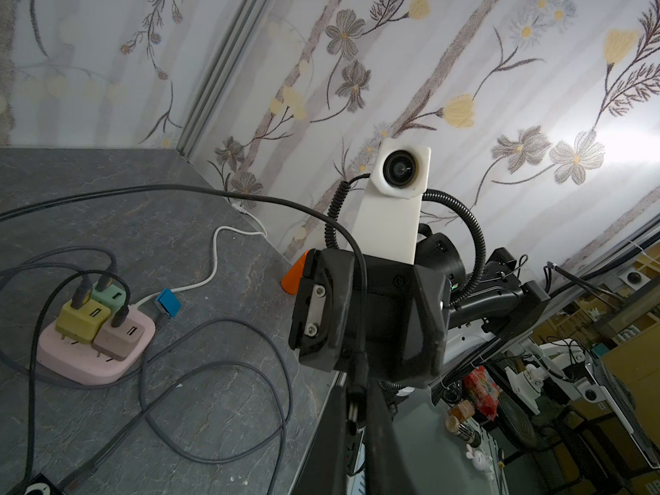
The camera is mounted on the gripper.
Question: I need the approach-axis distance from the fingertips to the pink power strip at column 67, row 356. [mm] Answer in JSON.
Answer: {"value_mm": 172}

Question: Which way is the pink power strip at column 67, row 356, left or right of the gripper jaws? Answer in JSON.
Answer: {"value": "left"}

